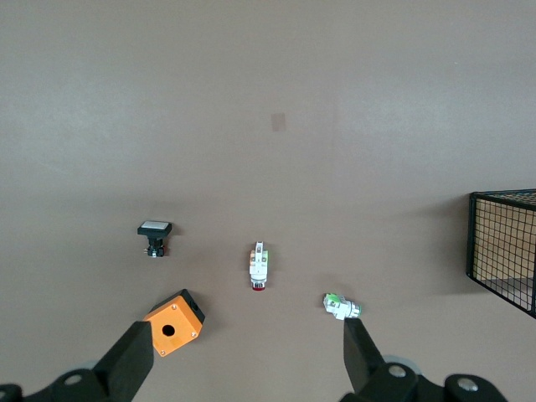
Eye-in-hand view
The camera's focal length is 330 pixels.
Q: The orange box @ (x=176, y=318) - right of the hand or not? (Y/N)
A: N
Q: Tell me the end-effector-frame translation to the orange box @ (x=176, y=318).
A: 0.146 metres left, 0.158 metres down, 0.357 metres forward
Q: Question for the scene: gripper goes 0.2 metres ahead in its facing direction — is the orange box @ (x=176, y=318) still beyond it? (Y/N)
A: Y
